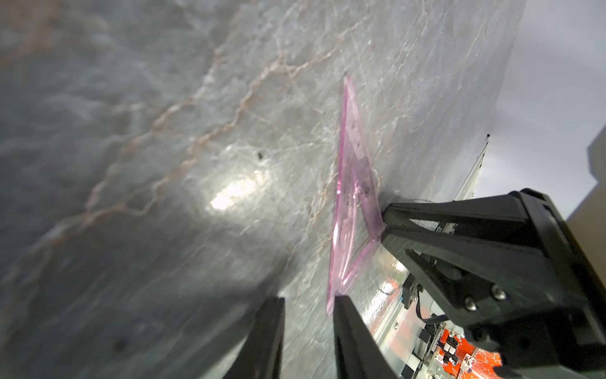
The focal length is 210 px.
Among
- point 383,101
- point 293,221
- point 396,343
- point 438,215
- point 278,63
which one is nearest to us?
point 278,63

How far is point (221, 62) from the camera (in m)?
0.05

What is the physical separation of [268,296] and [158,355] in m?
0.04

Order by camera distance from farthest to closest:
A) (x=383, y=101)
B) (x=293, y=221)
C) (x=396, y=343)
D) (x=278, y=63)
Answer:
(x=396, y=343), (x=383, y=101), (x=293, y=221), (x=278, y=63)

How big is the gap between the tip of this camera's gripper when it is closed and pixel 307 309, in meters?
0.03

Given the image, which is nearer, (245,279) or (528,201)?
(245,279)

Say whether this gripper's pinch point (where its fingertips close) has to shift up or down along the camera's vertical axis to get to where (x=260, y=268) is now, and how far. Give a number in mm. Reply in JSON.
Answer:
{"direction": "up", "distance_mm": 21}

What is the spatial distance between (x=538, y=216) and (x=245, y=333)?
163mm

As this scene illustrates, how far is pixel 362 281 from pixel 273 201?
0.12m

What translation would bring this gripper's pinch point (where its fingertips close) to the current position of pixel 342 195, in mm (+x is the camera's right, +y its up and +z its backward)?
(20, 46, -15)

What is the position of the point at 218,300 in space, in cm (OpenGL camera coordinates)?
(-3.0, -3.7, -7.3)

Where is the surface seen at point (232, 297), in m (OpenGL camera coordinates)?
(-0.026, -0.038, -0.077)

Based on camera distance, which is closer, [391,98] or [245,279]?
[245,279]

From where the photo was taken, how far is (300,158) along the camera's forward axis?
0.267ft

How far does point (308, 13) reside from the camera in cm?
6.5

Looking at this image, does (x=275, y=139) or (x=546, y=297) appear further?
(x=546, y=297)

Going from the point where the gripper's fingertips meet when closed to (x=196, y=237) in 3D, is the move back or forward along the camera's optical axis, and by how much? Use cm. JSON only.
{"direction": "back", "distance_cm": 3.4}

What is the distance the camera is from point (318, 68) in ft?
0.24

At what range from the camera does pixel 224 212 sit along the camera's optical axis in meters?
0.07

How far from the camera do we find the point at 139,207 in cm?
5.0

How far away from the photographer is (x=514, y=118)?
1.345 ft

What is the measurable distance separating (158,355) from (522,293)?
0.486 feet

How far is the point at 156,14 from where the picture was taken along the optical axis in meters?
0.04

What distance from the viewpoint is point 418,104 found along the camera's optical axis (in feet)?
0.47

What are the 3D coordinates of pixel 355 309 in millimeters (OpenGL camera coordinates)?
(20, -45, -83)

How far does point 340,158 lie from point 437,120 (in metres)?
0.13

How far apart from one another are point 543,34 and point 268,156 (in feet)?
1.65
